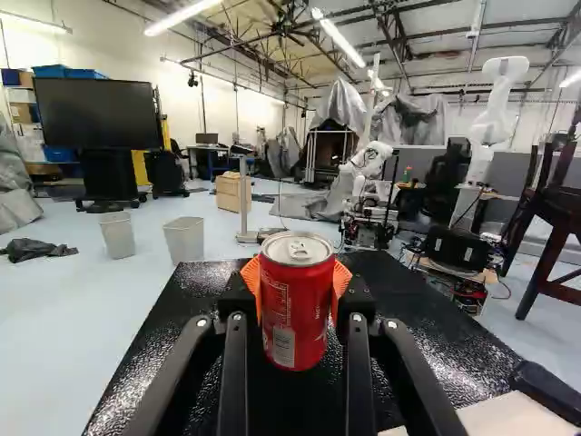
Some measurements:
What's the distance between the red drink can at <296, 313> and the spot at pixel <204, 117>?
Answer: 755 cm
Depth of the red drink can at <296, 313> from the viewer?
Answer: 16 cm
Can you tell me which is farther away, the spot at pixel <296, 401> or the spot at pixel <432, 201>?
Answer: the spot at pixel <432, 201>
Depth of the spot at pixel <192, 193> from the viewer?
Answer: 486 cm
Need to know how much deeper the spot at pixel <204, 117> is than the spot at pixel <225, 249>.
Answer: 408 cm
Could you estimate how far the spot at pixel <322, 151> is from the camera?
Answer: 535 cm
